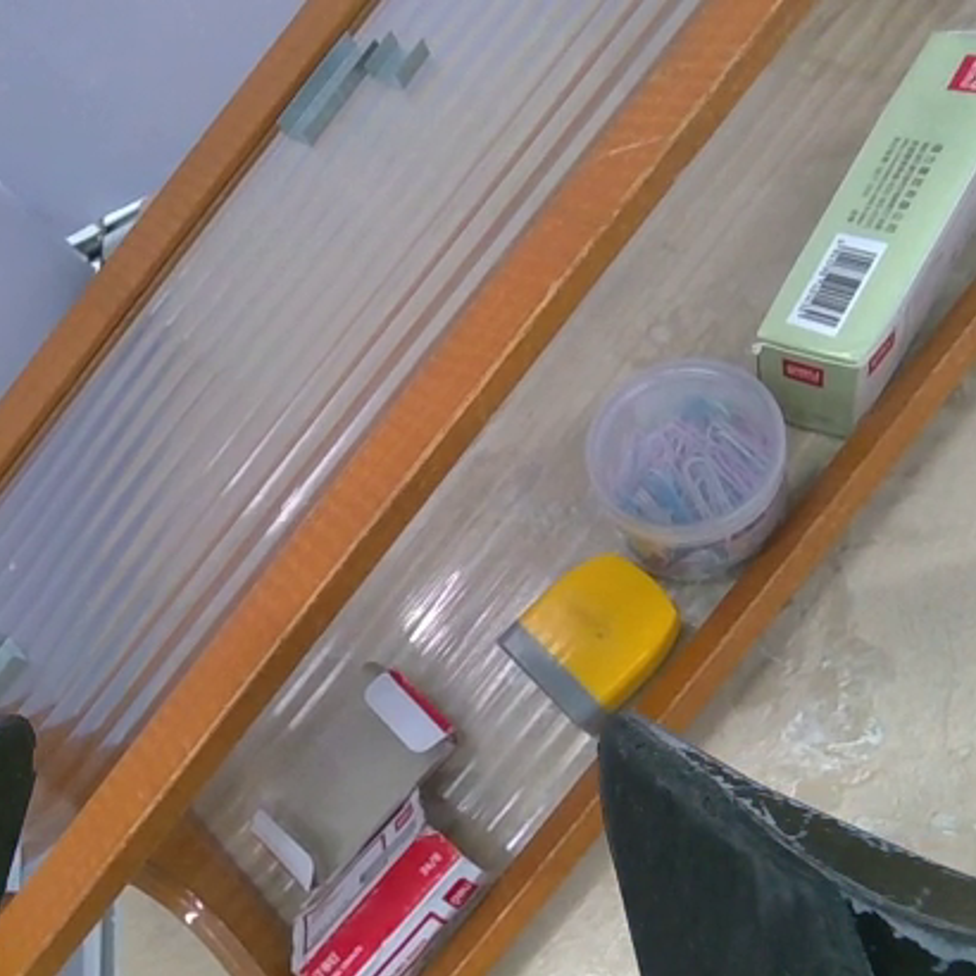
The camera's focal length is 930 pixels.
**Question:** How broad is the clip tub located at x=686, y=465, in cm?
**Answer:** 5.9

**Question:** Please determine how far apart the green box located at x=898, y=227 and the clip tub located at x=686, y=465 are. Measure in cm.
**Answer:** 9.2

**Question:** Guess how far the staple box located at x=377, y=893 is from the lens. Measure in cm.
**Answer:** 30.0

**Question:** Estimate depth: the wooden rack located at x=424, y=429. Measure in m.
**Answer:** 0.205

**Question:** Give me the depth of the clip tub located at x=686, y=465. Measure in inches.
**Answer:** 11.4

